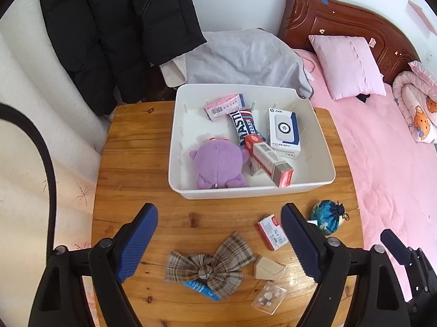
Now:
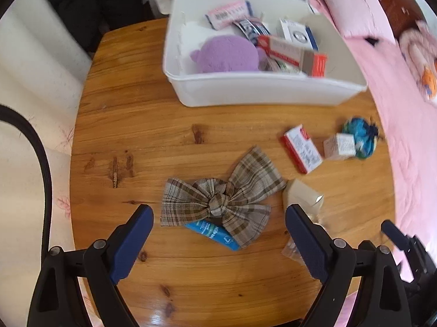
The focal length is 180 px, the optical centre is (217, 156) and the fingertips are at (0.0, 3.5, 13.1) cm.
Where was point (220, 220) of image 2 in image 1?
[206, 281]
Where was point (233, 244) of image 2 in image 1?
[215, 297]
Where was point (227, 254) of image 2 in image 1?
[210, 302]
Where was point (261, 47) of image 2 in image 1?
[246, 149]
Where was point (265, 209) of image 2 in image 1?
[238, 275]
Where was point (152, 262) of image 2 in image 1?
[156, 304]
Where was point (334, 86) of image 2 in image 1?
[302, 186]
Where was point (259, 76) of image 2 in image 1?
[238, 190]
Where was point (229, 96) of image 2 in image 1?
[217, 197]
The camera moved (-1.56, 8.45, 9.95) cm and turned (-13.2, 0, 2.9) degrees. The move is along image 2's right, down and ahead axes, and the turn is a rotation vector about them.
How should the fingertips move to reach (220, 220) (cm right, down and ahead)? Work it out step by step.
Match in image 1: (206, 281)
Lens distortion: too large to triangulate
Depth ~ 23.2 cm
Right of the camera ~ 0.4 cm
Down from the camera ~ 8.6 cm
Offset = (right, down, depth) - fingertips = (0.4, 8.6, 23.2) - (0.0, 3.5, 13.1) = (0.4, 5.1, 10.1) cm
Between the fingers? no
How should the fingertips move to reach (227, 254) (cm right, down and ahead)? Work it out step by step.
Match in image 1: (210, 302)
Lens distortion: too large to triangulate
Depth ~ 24.6 cm
Right of the camera ~ 1.5 cm
Down from the camera ~ 15.0 cm
Offset = (right, down, depth) - fingertips = (1.5, 15.0, 24.6) - (0.0, 3.5, 13.1) = (1.5, 11.5, 11.5) cm
Between the fingers? no
